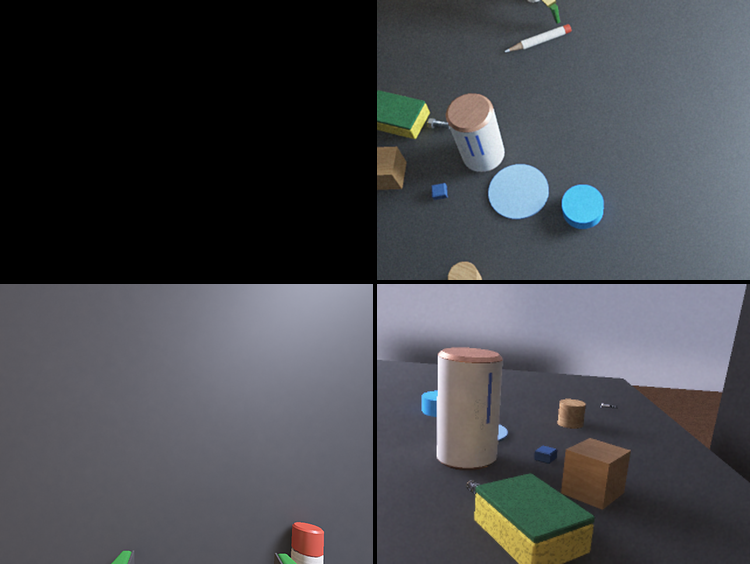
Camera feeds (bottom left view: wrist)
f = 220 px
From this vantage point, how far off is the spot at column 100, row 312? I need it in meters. From the lens, the spot at column 100, row 312 is about 0.13 m away.
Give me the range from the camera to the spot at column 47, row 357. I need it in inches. The estimated depth of the spot at column 47, row 357 from the camera is 5 in.
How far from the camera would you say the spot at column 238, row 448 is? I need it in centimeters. The distance from the camera to the spot at column 238, row 448 is 13 cm.
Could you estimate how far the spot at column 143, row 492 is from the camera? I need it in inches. The estimated depth of the spot at column 143, row 492 from the camera is 5 in.
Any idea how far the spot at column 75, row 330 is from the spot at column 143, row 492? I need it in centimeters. The distance from the spot at column 75, row 330 to the spot at column 143, row 492 is 10 cm.
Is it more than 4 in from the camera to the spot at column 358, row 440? yes
